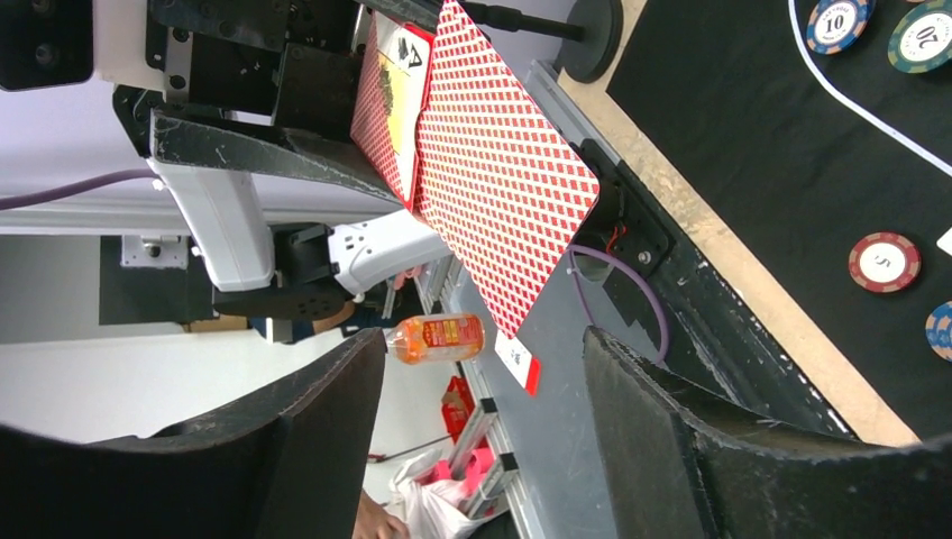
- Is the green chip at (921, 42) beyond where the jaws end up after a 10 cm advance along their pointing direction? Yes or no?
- Yes
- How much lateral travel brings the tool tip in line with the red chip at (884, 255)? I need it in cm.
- Right: 26.8 cm
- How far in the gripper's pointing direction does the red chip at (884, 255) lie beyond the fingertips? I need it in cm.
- Approximately 14.7 cm
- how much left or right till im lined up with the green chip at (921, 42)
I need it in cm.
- Right: 26.6 cm
